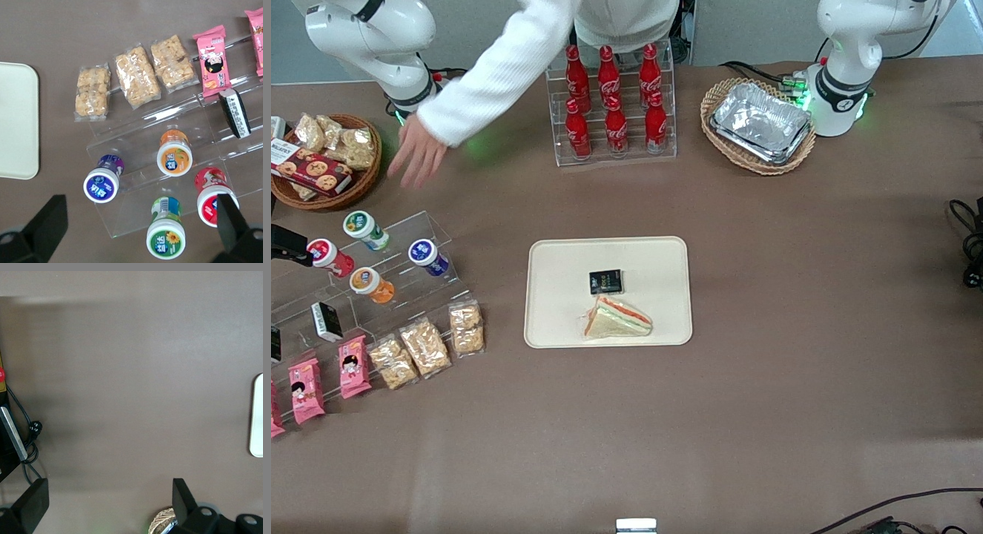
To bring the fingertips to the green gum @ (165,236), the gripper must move two centimetres to the right, fifteen centimetres down and eighteen centimetres forward.
